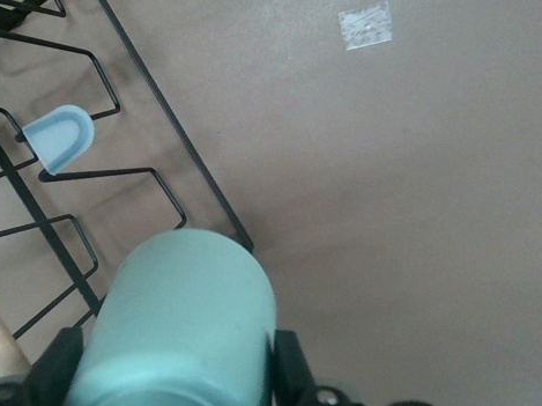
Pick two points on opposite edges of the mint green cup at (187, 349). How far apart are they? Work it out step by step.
True span ≈ 5.5 cm
Edge pixels: (88, 343), (268, 354)
Span in pixels = √((268 - 88)² + (354 - 343)²) = 180 px
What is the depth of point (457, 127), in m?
0.281
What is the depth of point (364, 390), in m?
0.324
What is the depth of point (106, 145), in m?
0.321
